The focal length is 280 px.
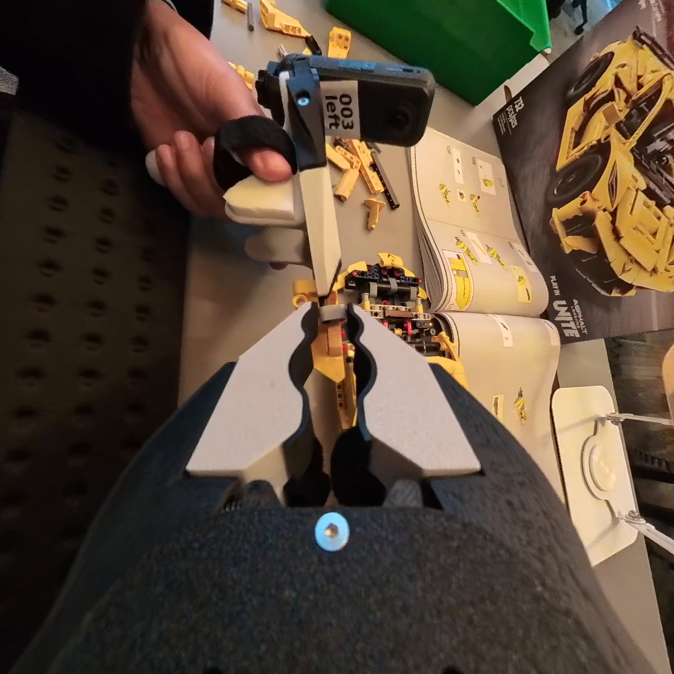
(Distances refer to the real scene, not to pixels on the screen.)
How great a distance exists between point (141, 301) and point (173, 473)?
0.556 ft

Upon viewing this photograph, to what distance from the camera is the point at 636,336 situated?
2.06m

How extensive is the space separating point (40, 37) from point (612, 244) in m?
0.55

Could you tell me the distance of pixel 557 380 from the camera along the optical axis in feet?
1.36

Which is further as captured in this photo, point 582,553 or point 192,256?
point 192,256

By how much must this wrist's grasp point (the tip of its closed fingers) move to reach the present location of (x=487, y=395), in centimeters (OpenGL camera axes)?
(17.6, -8.3, -17.7)

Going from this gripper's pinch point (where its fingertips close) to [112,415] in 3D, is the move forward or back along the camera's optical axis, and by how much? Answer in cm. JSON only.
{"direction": "forward", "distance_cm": 2.0}

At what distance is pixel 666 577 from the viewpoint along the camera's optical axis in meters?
1.46

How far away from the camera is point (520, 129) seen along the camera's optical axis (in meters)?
0.43

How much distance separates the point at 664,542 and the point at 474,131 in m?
0.60

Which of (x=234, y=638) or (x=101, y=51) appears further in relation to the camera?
(x=101, y=51)

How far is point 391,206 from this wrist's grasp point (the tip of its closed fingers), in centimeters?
23.5

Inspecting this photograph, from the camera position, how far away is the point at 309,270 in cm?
27.4

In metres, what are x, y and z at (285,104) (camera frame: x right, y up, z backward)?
(-0.030, 0.135, -0.164)

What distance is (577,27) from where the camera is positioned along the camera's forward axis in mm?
2599

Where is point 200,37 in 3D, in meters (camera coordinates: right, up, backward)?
(-0.077, 0.170, -0.160)

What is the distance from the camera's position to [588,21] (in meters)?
2.74

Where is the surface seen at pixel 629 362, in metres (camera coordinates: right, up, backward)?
(1.995, -0.173, -1.926)

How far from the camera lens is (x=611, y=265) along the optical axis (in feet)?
1.18

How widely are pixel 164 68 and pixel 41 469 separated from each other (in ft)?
0.76

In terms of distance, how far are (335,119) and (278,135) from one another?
9.2 centimetres

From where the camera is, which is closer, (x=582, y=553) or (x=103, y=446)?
(x=582, y=553)

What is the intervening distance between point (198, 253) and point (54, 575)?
214 mm

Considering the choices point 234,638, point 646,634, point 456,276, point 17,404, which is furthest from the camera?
point 646,634

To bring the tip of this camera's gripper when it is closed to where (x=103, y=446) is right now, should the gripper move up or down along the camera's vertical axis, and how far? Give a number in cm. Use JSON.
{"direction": "down", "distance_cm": 8.0}

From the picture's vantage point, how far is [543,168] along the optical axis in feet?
1.34

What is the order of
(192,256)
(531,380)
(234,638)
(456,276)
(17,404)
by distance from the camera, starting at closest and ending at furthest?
(234,638) < (17,404) < (192,256) < (456,276) < (531,380)
